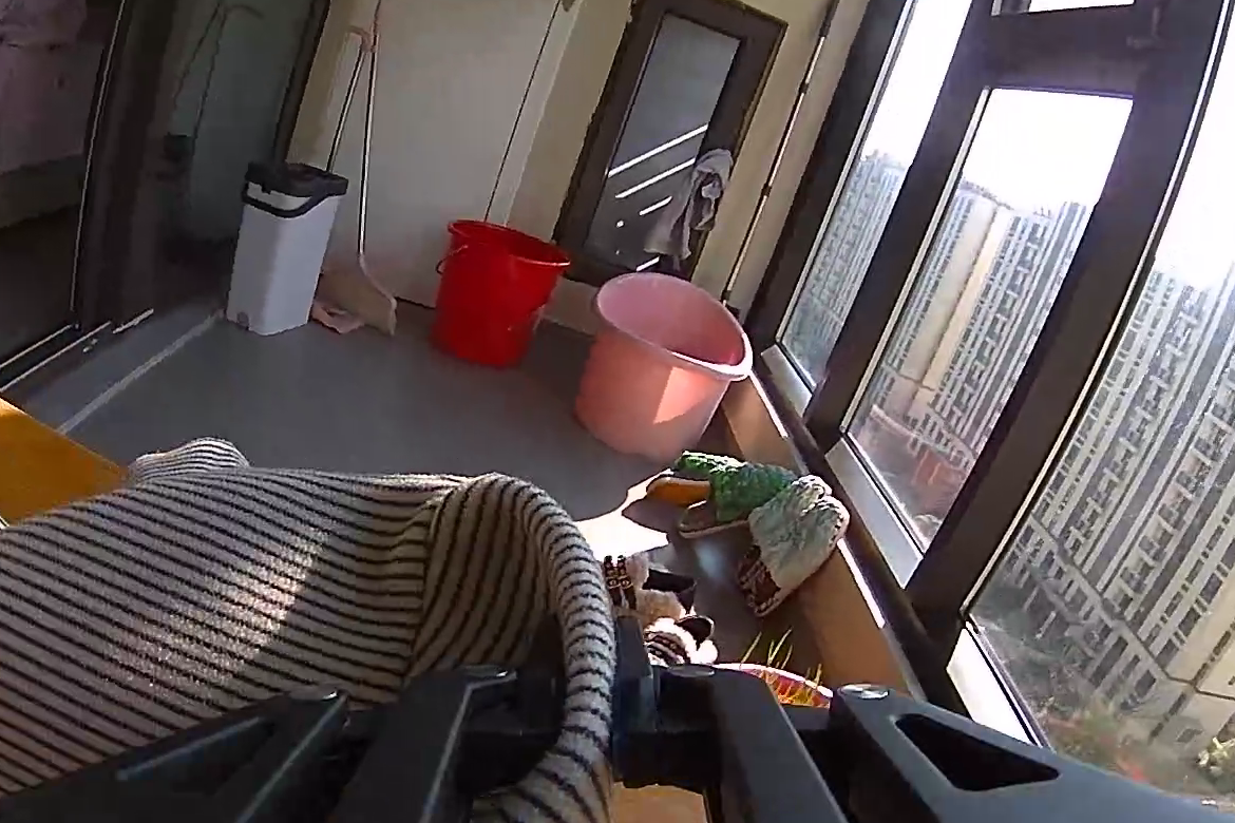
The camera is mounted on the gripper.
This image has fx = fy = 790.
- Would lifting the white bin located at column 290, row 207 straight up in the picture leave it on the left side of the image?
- yes
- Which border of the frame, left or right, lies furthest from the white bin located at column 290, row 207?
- right
